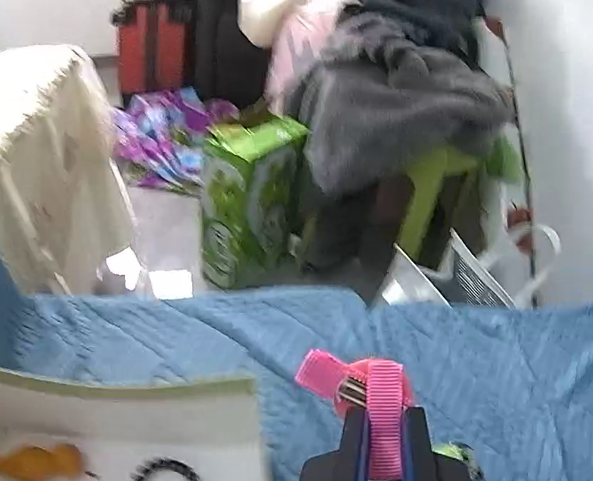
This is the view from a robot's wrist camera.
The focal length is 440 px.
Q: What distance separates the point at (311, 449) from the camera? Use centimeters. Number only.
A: 31.0
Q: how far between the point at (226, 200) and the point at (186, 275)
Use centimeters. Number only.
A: 28.7
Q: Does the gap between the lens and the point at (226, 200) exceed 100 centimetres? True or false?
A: False.
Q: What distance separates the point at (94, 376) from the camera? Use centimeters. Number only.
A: 34.5
